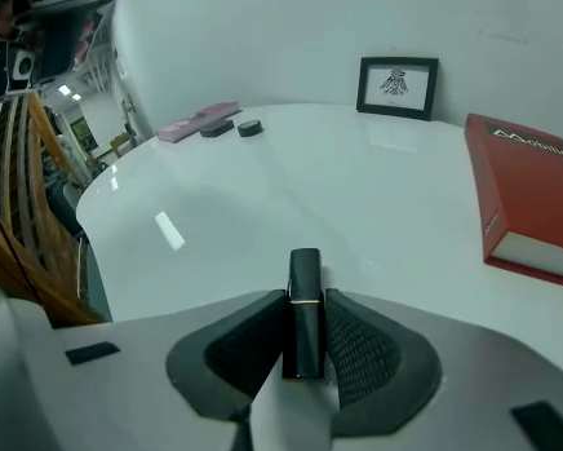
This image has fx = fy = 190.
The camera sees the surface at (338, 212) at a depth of 17 cm.
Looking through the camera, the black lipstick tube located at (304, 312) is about 11 cm away.
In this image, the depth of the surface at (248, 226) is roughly 19 cm.
